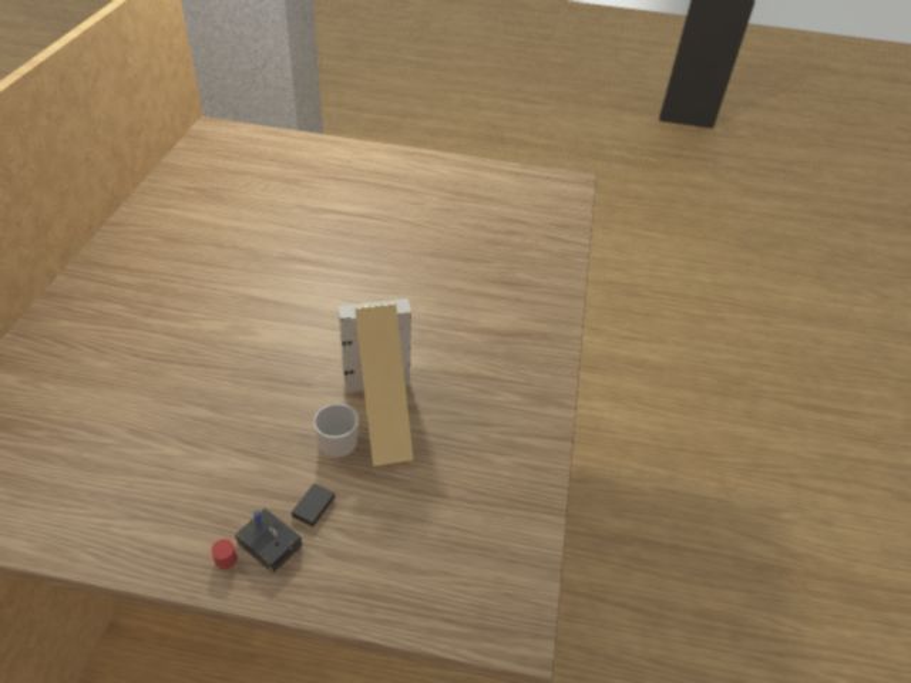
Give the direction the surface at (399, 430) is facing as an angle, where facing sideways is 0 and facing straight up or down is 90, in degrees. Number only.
42
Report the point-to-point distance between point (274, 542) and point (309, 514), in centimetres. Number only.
6.7
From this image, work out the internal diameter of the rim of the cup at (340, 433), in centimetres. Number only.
6.2
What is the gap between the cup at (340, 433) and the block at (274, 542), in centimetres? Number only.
13.0
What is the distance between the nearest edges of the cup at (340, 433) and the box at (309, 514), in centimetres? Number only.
5.8
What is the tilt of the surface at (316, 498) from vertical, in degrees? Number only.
90
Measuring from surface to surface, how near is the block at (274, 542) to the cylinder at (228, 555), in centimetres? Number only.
1.0
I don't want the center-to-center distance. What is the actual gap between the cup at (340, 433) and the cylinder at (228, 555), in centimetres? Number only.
19.4
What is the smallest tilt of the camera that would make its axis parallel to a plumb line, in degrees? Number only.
45
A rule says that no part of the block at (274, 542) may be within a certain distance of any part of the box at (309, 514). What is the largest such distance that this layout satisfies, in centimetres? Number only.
2.2
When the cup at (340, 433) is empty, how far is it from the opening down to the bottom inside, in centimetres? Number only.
5.1
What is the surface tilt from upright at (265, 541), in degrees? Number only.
90
